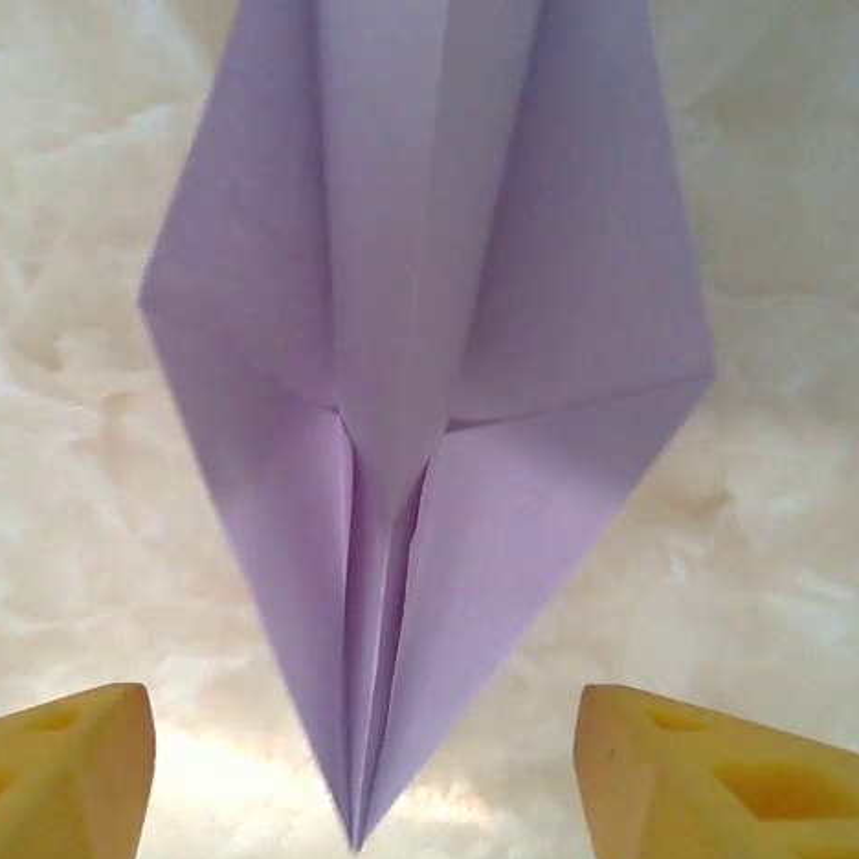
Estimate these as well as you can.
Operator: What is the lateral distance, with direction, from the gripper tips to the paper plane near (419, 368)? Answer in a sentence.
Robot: The horizontal offset in the image from the tool tip to the paper plane near (419, 368) is 1.1 cm right.
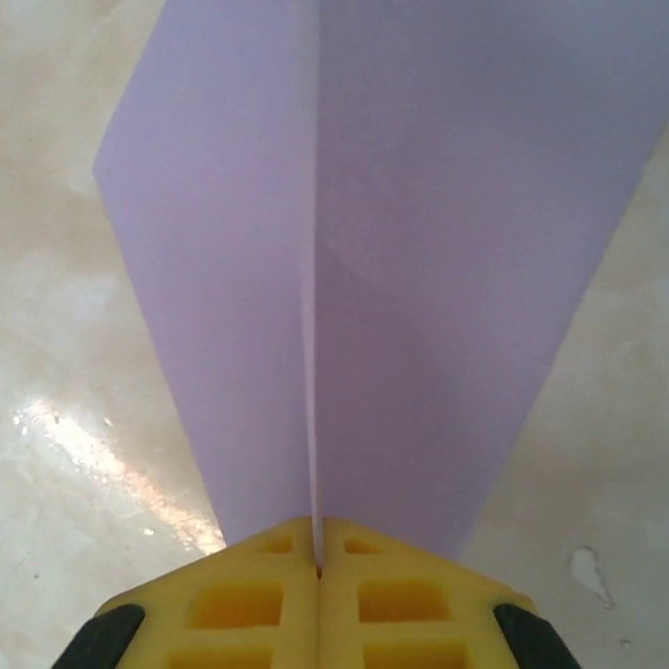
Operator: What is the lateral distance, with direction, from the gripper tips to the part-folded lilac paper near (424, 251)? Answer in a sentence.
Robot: The horizontal offset in the image from the tool tip to the part-folded lilac paper near (424, 251) is 2.0 cm right.
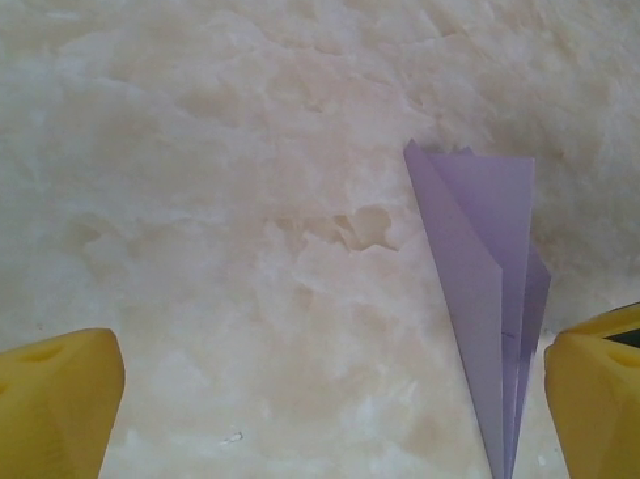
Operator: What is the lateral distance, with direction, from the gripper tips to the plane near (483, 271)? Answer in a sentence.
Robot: The horizontal offset in the image from the tool tip to the plane near (483, 271) is 8.5 cm right.
